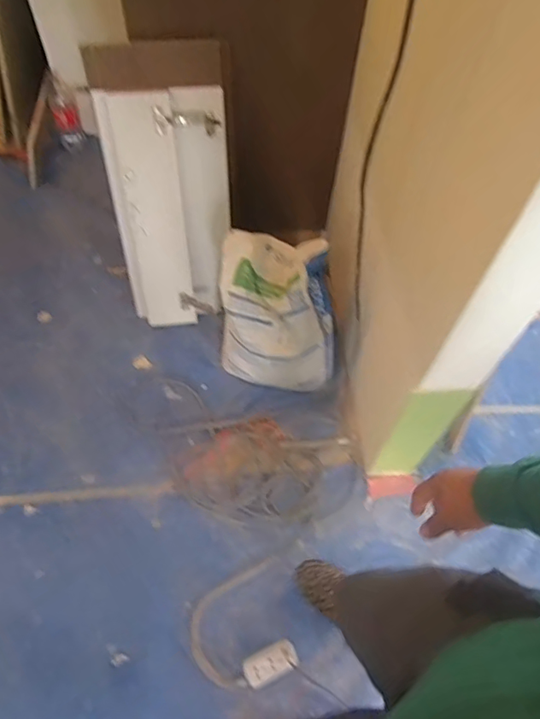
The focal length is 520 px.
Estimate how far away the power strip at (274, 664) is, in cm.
117.3
